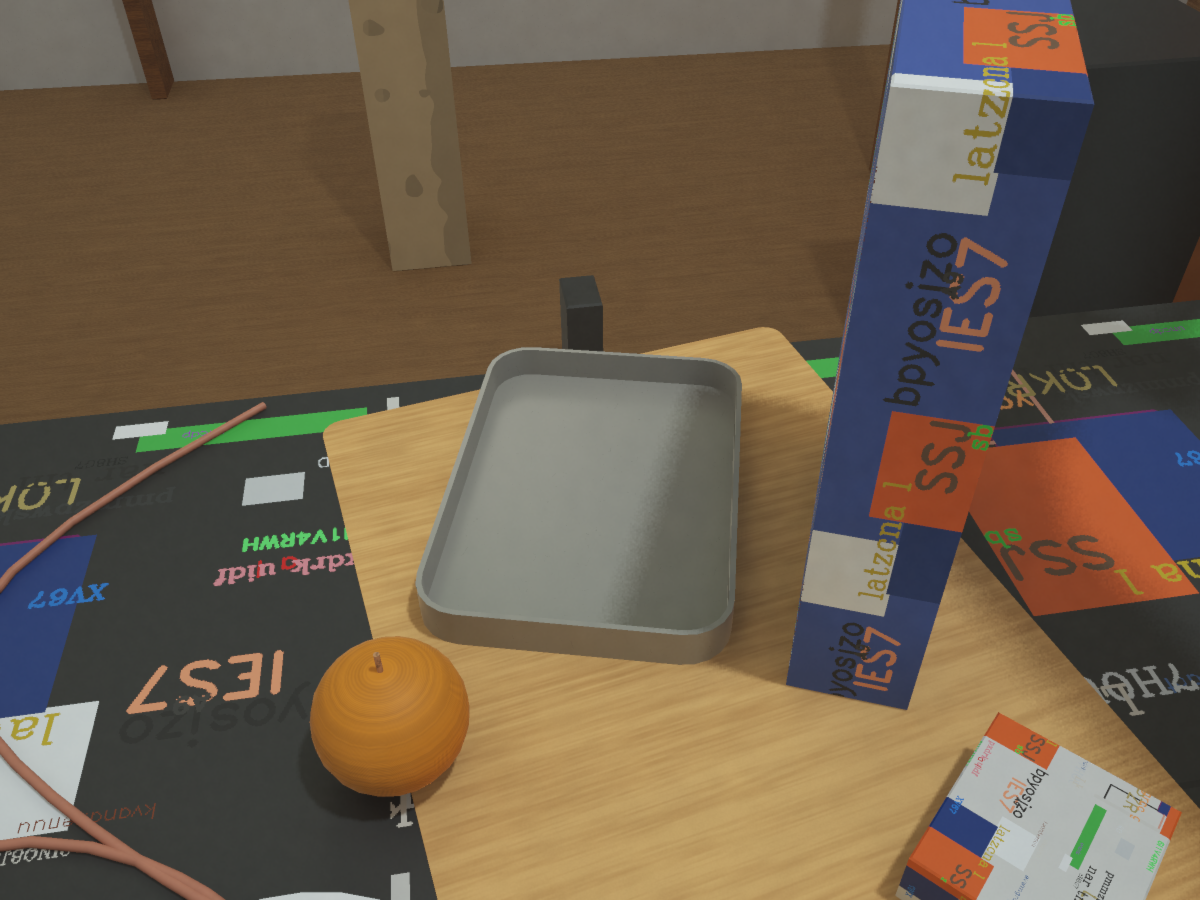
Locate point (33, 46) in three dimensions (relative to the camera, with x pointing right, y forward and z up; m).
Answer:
(-1.859, 3.388, 1.324)

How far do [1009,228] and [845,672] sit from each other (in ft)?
0.72

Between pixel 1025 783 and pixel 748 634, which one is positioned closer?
pixel 1025 783

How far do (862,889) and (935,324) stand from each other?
22.0 cm

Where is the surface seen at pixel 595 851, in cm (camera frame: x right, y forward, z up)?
(-0.2, 41.2, -16.0)

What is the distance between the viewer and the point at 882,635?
43.3cm

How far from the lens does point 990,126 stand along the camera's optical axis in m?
0.29

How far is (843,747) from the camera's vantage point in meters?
0.45

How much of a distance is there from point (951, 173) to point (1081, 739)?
0.901ft

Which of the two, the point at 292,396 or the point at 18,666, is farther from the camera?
the point at 292,396

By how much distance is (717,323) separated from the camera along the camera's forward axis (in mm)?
2363

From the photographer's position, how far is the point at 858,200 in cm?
280.6

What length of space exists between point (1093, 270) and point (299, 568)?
1.53m

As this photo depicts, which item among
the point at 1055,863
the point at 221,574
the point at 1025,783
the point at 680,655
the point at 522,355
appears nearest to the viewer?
the point at 1055,863

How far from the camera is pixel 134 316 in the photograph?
2.41m

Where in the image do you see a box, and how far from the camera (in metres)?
[934,323], 0.334 metres

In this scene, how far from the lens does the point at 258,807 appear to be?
0.43m

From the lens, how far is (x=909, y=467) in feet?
1.22
